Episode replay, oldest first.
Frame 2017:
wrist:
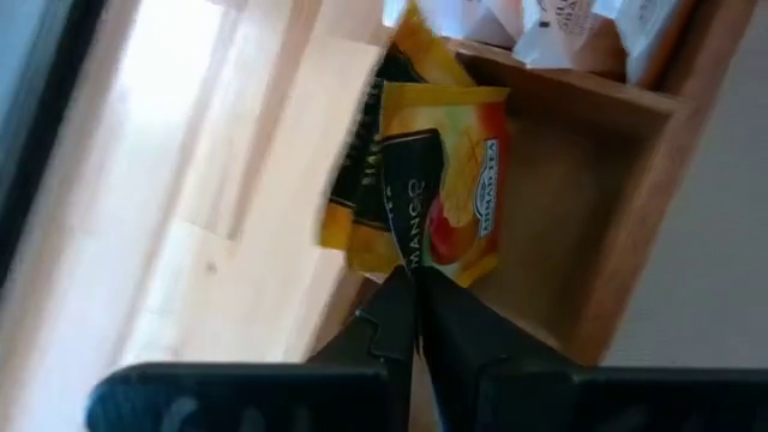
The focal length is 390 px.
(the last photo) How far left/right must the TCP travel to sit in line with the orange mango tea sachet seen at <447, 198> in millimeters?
Something like 6 millimetres to the right.
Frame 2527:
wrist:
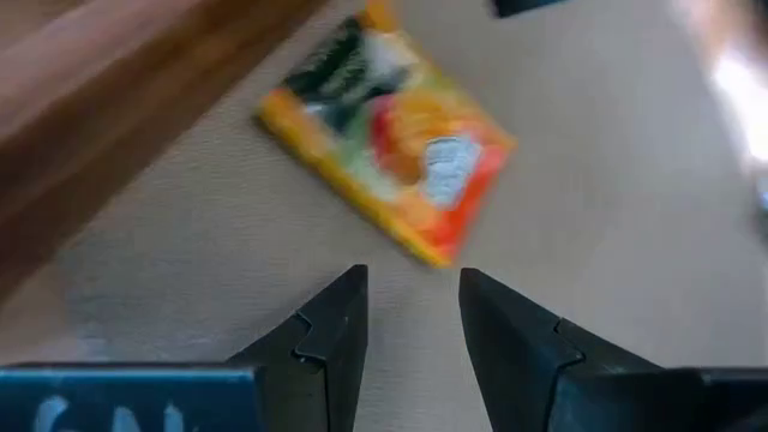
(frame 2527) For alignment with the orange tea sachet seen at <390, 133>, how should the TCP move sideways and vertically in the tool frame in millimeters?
9 millimetres to the left and 38 millimetres up to line up with the orange tea sachet seen at <390, 133>.
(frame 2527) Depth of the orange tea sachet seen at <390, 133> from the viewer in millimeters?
Depth: 128 millimetres.
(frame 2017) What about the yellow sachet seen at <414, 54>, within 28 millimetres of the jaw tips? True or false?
false
